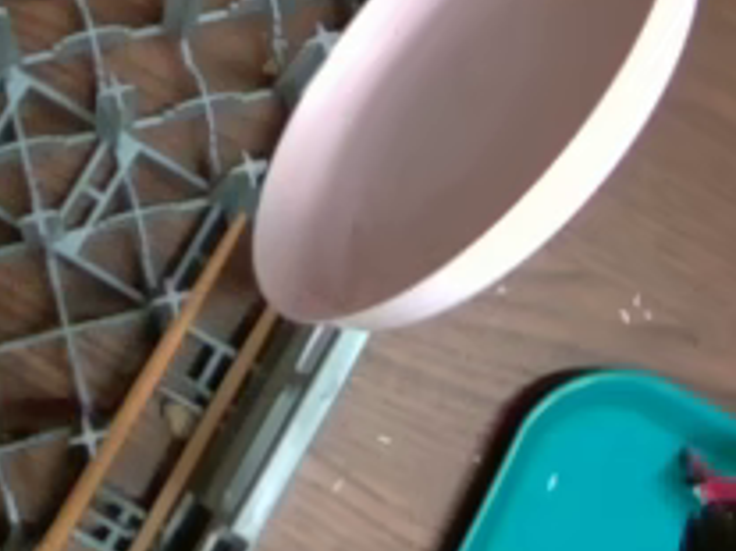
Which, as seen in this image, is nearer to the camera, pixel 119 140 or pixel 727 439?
pixel 119 140

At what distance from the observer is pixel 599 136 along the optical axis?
29.9cm

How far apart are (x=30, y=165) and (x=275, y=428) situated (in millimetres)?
150

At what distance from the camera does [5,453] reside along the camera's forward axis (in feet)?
1.442

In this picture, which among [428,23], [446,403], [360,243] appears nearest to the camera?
[360,243]

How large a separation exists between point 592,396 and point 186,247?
17.4 cm

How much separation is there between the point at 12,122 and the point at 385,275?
18.9 centimetres

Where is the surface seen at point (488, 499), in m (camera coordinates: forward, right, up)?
(0.486, 0.044, -0.087)

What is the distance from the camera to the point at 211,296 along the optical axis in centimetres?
46.2

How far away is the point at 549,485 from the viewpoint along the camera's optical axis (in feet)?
1.654

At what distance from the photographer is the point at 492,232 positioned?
11.99 inches

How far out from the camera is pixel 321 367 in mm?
387

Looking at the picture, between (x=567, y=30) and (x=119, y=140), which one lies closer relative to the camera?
(x=567, y=30)

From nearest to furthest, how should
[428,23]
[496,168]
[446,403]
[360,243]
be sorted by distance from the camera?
[496,168]
[360,243]
[428,23]
[446,403]

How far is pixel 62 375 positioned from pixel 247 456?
0.094 meters

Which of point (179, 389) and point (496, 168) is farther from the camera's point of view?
point (179, 389)

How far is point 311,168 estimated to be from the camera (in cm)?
42.8

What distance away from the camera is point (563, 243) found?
0.516m

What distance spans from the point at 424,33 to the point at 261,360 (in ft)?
0.462

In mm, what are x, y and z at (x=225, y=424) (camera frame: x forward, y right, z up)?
(456, -57, -58)

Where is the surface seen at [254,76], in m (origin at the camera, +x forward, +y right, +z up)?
(0.482, -0.048, 0.083)

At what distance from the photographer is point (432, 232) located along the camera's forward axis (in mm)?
358

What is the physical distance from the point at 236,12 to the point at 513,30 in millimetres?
127
